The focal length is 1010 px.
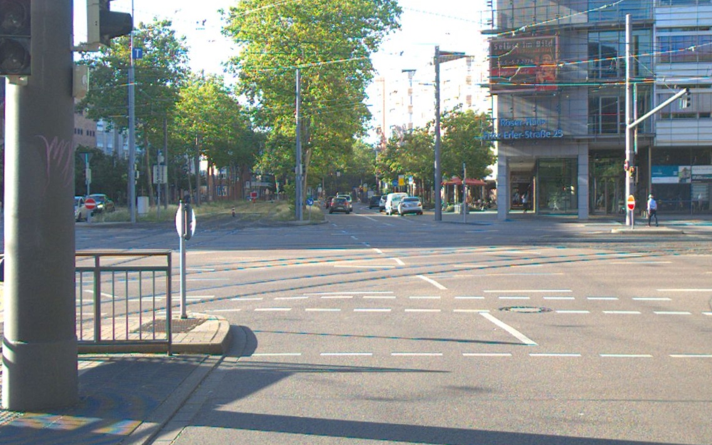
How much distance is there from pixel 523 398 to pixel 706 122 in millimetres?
55197

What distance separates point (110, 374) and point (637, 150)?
202 feet

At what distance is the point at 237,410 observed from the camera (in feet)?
24.7

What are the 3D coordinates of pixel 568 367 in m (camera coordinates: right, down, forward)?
(1.98, 1.28, 9.37)

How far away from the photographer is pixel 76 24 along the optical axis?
763 centimetres

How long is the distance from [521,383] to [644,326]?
14.6ft

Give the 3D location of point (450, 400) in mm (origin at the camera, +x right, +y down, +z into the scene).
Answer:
(735, 1313, 7826)

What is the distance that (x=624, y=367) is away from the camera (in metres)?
9.31

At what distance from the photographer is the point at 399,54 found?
28.8m

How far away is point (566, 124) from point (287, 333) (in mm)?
53183

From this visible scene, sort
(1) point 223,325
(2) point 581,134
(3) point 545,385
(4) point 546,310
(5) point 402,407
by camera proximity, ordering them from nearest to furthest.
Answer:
(5) point 402,407
(3) point 545,385
(1) point 223,325
(4) point 546,310
(2) point 581,134

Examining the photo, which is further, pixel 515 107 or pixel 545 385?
pixel 515 107

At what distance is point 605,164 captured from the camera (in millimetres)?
67149

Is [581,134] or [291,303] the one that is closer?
[291,303]

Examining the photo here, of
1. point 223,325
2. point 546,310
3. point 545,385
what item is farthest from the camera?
point 546,310

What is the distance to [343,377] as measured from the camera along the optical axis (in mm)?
8790

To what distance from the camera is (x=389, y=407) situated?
305 inches

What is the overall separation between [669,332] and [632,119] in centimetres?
4824

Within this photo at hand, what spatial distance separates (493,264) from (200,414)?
16461 mm

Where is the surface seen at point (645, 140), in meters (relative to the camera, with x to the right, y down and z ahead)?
(17.82, -4.81, 61.27)

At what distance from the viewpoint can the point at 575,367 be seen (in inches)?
368

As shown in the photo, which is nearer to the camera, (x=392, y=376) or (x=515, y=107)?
(x=392, y=376)

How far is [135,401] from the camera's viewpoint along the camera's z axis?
7.77 m
